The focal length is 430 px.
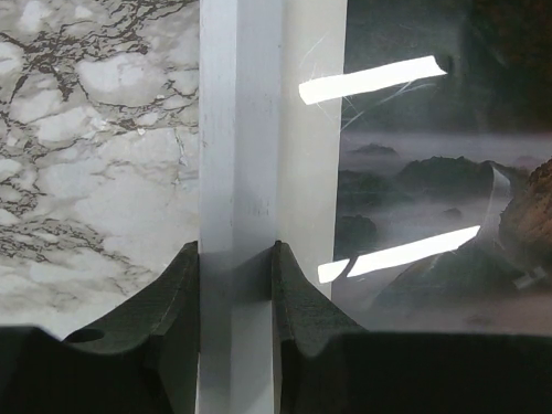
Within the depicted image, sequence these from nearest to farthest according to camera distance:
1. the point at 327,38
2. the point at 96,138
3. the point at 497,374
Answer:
the point at 497,374
the point at 327,38
the point at 96,138

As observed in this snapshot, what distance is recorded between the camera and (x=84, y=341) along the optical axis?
0.069 m

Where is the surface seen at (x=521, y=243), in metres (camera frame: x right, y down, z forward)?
(0.101, 0.015, 0.181)

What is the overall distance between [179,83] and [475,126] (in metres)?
0.124

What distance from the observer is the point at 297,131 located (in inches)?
7.05

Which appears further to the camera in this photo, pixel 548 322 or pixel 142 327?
pixel 548 322

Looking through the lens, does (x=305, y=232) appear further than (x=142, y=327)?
Yes

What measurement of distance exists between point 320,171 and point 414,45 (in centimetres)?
6.1

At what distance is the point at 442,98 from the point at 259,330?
4.47 inches

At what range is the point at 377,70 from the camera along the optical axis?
0.173 meters

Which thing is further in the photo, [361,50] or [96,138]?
[96,138]

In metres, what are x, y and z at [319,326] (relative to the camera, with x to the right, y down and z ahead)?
(0.008, 0.022, 0.080)

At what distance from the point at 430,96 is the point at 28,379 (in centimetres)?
16.9

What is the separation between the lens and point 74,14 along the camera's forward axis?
18.3 cm

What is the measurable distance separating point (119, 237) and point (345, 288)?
0.348ft

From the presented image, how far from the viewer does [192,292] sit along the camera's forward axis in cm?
11.1

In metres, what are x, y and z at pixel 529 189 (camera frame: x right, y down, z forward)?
(0.101, -0.007, 0.176)

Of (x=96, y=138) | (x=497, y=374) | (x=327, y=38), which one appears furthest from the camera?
(x=96, y=138)

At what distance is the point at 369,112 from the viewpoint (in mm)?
176

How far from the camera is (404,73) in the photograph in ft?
0.565

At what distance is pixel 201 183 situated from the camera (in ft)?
0.427

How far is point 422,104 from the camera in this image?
17.4cm

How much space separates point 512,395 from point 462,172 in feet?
0.522
